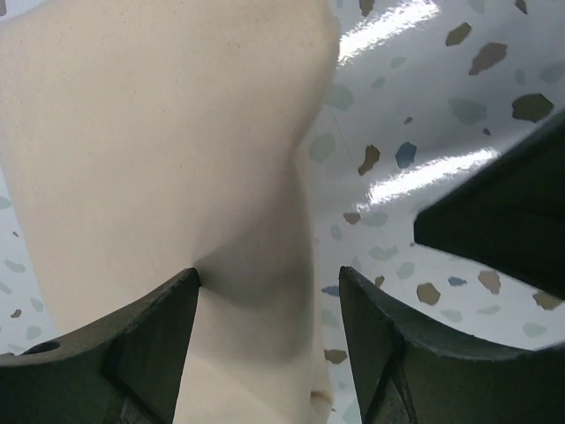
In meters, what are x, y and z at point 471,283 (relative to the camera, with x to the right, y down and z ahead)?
(0.124, 0.047, 0.231)

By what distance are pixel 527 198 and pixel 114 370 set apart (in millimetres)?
123

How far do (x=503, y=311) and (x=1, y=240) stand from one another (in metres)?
0.381

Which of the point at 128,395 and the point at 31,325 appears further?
the point at 31,325

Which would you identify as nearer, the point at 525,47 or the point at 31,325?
the point at 525,47

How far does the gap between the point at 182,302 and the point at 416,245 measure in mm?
160

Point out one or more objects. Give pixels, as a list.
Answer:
- fabric sheet [159, 132]

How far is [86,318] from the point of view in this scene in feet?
0.757

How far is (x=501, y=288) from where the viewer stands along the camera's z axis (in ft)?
0.752

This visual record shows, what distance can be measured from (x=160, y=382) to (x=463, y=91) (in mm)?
202

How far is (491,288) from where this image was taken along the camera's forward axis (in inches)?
9.06

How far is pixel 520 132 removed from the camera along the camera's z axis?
195 millimetres

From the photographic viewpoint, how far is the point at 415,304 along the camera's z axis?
242mm

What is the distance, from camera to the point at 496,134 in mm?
197

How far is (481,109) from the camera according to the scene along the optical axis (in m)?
0.194

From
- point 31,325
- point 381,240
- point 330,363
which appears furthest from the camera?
point 31,325

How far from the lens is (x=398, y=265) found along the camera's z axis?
233 mm

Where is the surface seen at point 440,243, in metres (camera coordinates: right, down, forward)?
(0.059, 0.011, 0.133)
